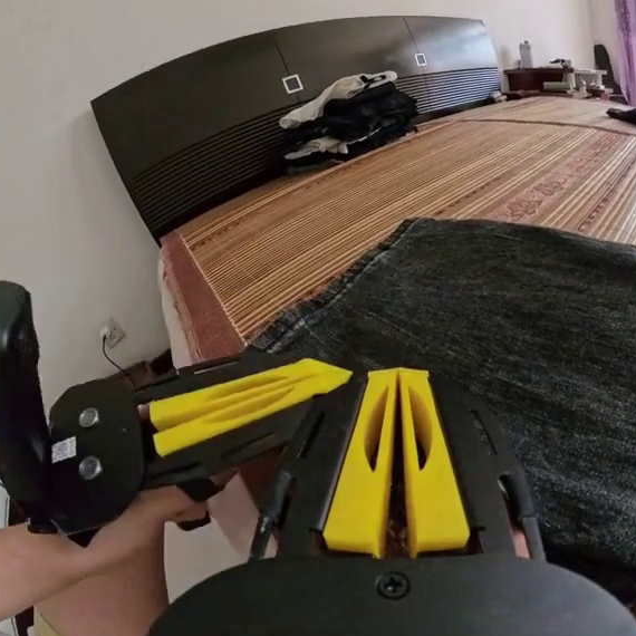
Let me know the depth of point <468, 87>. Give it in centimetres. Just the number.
157.9
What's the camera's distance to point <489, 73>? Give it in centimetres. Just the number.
161.1
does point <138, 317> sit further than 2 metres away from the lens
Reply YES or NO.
NO.
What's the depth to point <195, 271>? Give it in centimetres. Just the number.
67.9
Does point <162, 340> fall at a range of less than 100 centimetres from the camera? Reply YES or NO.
NO.
